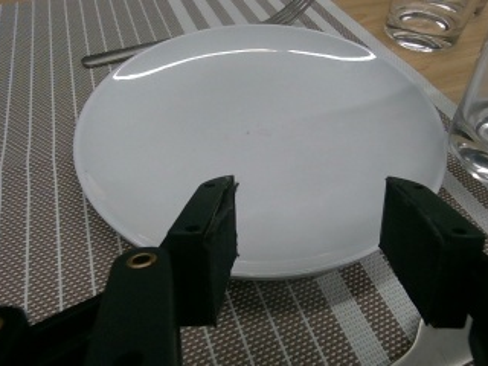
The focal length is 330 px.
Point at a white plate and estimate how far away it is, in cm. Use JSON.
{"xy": [269, 104], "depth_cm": 21.3}
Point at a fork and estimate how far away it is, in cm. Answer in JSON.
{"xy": [285, 17], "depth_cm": 30.0}
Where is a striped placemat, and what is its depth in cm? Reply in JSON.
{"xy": [38, 247], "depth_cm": 15.0}
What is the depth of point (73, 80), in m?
0.230
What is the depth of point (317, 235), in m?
0.150
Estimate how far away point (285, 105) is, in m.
0.213
